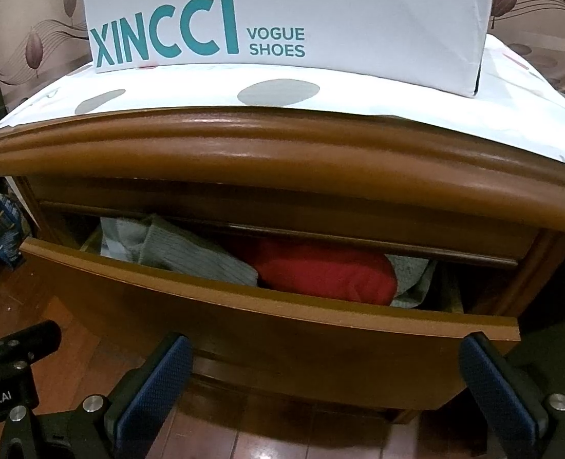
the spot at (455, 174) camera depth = 9 cm
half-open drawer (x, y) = (245, 304)
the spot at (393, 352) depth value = 16 cm
